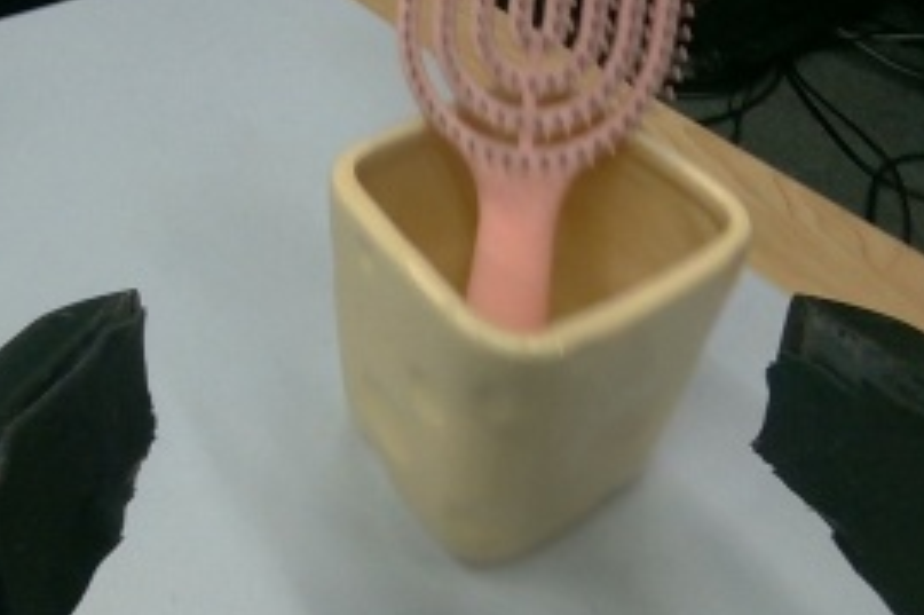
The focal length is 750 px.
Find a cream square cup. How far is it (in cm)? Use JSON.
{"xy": [510, 420], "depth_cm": 16.5}
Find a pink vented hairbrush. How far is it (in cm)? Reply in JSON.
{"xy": [534, 73], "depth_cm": 19.0}
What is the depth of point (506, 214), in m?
0.195
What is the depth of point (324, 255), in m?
0.323
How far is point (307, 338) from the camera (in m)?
0.293
